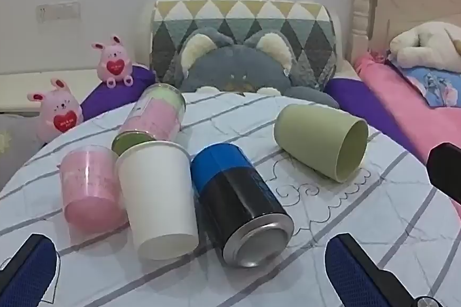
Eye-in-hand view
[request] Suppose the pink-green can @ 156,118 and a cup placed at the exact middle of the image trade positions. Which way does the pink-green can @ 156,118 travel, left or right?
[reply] Right
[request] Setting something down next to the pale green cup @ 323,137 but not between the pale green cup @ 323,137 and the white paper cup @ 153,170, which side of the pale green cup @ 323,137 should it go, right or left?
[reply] Right
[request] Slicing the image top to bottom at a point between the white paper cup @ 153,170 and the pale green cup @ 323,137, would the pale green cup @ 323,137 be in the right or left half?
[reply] Right
